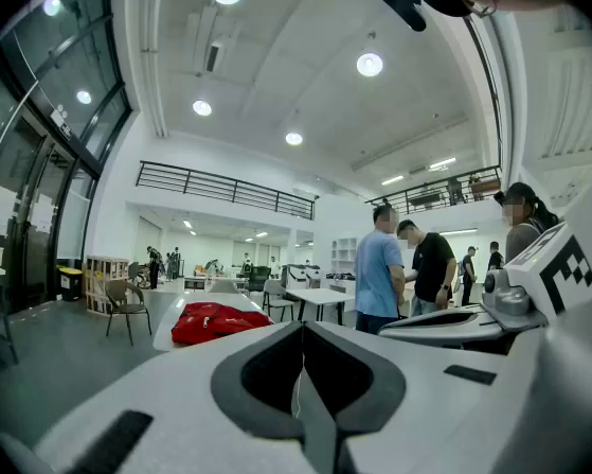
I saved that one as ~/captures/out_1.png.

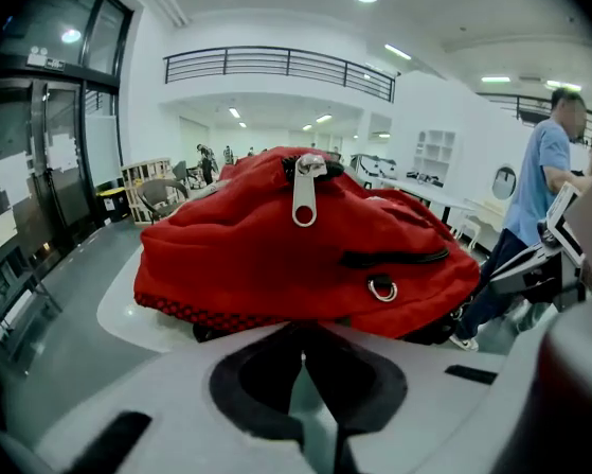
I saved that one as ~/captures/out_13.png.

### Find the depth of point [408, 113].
Estimated at 2.94 m.

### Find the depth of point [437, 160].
2.44 m.

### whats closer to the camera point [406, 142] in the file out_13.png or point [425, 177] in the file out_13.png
Point [425, 177] in the file out_13.png, I think.

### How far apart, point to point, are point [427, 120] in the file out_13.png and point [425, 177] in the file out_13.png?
Looks like 1.45 m.

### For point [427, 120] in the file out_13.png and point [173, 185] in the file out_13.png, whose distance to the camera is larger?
Point [427, 120] in the file out_13.png sits farther back.

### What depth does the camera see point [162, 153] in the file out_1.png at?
About 3.95 m.

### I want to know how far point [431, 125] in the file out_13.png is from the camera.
2.43 m from the camera.

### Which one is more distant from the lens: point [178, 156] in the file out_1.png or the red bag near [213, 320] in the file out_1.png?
Point [178, 156] in the file out_1.png is further away.

